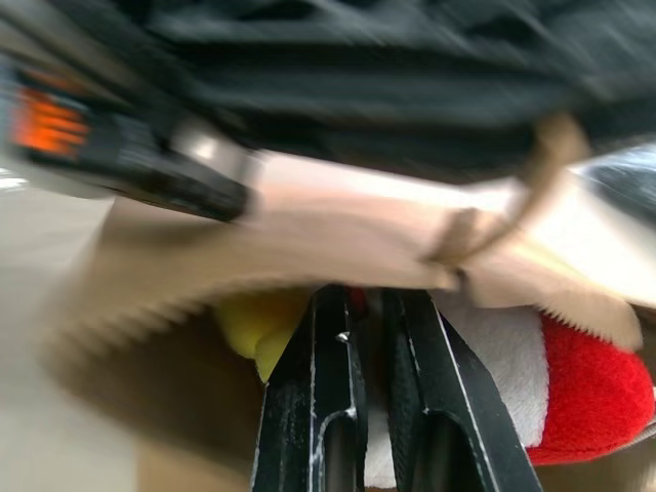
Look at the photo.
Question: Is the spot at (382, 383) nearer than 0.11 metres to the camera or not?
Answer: yes

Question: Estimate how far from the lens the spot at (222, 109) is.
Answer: Around 0.063 metres.

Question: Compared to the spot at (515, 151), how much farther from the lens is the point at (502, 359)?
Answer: My estimate is 0.029 metres.

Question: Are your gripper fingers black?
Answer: Yes, my gripper fingers are black.

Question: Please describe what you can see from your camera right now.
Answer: My black gripper fingers are reaching into the opening of a brown paper bag. Inside are a soft-looking white and red item and something yellow. Blurry dark shapes, one with an orange patch, are across the top of the view.

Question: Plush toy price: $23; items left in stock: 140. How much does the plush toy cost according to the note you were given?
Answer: The plush toy costs $23.

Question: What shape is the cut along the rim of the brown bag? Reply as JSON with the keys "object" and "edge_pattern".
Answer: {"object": "brown bag", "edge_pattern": "zigzag"}

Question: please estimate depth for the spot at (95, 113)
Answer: Maybe 0.062 metres.

